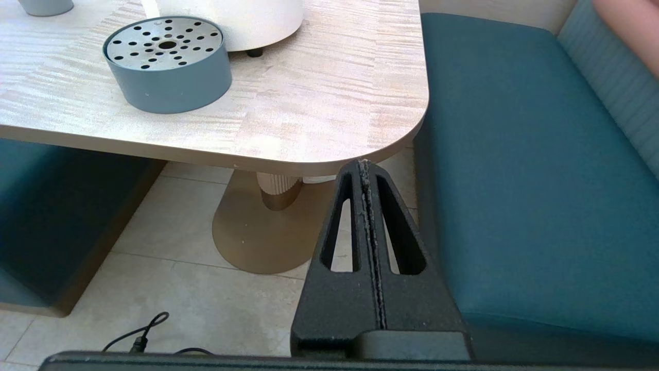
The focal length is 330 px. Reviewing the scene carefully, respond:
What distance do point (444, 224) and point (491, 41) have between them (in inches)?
28.41

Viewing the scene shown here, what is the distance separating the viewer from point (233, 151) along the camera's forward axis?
30.4 cm

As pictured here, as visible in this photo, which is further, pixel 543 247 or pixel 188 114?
pixel 543 247

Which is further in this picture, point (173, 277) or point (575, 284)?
point (173, 277)

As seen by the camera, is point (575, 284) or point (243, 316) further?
point (243, 316)

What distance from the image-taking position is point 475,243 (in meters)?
0.549

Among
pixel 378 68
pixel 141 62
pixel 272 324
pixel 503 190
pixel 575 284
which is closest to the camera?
pixel 141 62

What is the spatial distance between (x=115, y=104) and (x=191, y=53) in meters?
0.096

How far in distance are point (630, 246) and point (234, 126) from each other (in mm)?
669

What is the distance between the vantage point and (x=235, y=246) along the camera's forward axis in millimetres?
1007

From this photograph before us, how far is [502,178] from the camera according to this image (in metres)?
0.645

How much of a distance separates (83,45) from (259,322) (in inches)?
27.85

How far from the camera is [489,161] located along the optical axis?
677 mm

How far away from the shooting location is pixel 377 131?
1.063ft

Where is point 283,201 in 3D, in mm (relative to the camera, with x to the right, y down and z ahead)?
(-153, 49, 1087)

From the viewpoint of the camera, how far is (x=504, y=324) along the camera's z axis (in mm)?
507

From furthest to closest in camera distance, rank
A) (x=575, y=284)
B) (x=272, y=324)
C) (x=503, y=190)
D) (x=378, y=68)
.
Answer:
1. (x=272, y=324)
2. (x=503, y=190)
3. (x=575, y=284)
4. (x=378, y=68)

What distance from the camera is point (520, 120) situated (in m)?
0.769

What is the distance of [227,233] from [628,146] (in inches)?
41.93

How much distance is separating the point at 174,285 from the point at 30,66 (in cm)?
69.0

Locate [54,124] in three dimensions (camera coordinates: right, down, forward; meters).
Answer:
(-0.266, -0.060, 0.317)

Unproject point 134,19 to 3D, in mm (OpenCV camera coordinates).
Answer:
(-273, -232, 457)

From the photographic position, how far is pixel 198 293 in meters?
0.908
